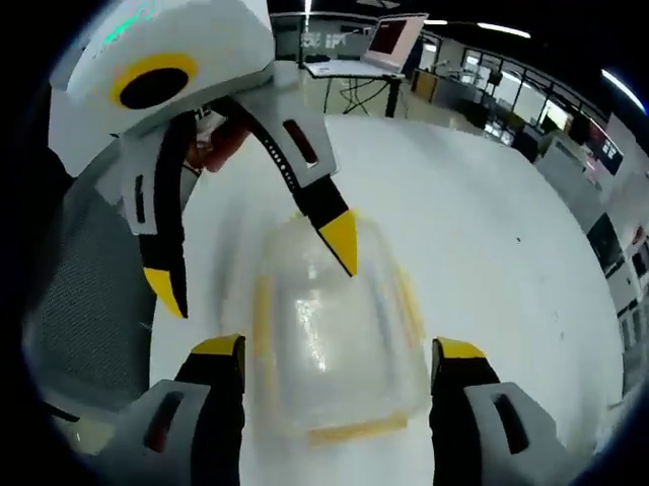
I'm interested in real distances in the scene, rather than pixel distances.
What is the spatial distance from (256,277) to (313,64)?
73.1 centimetres

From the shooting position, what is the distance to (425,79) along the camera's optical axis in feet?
10.690

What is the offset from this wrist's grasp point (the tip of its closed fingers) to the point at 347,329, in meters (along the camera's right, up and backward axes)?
(0.003, -0.028, -0.076)

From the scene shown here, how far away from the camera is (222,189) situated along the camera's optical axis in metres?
0.319

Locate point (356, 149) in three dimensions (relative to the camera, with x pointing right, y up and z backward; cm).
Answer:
(5.0, 20.3, -41.6)

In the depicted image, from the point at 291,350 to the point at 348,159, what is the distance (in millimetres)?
340

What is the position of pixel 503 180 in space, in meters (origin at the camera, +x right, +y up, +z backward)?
(0.464, 0.179, -0.429)

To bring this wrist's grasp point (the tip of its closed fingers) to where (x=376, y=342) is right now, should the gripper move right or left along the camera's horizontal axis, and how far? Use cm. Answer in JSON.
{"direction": "right", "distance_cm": 3.3}

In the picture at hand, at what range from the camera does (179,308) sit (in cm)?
11.4

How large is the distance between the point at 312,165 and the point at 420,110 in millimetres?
4077

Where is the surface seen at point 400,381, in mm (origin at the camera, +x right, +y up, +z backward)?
(66, -132, -173)

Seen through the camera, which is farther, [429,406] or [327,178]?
[429,406]

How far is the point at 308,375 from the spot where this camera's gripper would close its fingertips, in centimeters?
8.7

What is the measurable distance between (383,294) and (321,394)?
0.408ft

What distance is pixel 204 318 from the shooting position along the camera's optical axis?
0.196 meters

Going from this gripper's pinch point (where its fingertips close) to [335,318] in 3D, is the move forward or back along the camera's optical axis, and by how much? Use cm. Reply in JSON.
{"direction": "forward", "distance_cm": 8.2}

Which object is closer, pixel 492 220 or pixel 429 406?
pixel 429 406

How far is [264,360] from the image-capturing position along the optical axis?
7.02 inches

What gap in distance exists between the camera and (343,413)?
153mm

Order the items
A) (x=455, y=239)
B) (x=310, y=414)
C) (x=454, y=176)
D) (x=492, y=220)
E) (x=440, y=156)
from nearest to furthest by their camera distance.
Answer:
(x=310, y=414) → (x=455, y=239) → (x=492, y=220) → (x=454, y=176) → (x=440, y=156)

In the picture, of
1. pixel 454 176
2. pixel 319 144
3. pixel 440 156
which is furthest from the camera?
pixel 440 156

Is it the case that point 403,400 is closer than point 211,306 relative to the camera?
Yes

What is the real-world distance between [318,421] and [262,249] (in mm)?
202

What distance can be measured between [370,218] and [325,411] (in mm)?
245

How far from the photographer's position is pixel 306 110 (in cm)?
8.6

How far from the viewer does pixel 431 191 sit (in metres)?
0.347

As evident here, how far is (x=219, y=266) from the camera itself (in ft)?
0.773
